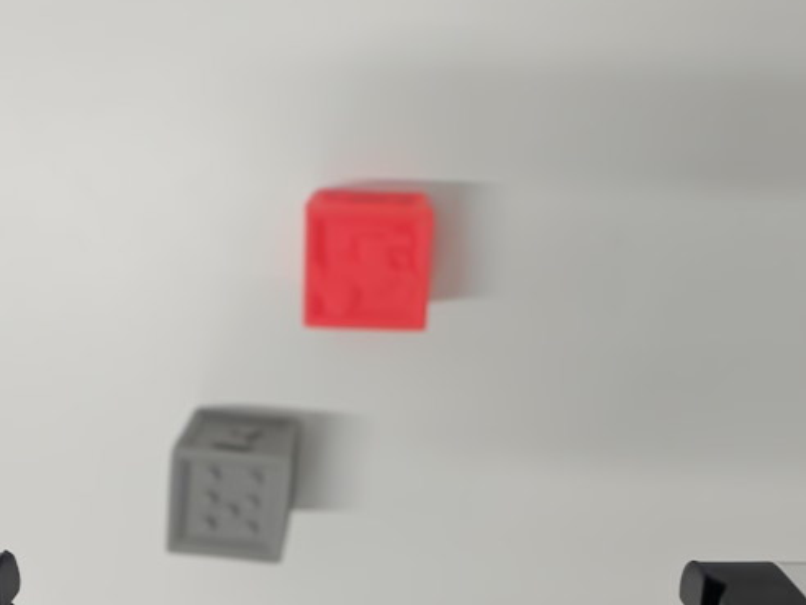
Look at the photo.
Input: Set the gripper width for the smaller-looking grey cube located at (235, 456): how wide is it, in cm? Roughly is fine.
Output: 5 cm
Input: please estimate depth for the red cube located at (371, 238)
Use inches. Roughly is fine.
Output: 14 in
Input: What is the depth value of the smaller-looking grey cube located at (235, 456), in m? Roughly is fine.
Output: 0.38 m
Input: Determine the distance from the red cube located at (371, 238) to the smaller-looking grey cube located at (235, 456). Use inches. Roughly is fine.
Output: 5 in
